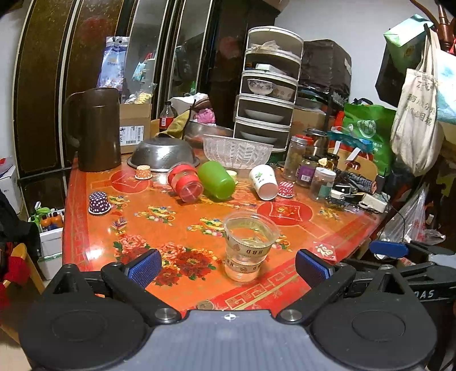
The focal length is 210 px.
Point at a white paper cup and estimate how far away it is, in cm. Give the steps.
Pixel: (264, 181)
Edges: (252, 187), (275, 178)
Size in the image = √((275 − 252)² + (187 − 178)²) = 25 px
Actual size ≈ 6.2 cm
Depth = focal length × actual size ÷ size in the image = 210 × 6.2 ÷ 25 = 52.1 cm
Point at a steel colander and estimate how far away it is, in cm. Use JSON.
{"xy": [162, 154], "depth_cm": 63.4}
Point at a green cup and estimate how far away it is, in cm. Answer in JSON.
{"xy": [216, 180], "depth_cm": 47.7}
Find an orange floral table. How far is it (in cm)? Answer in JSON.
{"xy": [170, 211], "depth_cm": 43.2}
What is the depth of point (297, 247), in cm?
37.8
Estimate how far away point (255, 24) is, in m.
1.29
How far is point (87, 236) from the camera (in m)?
0.31
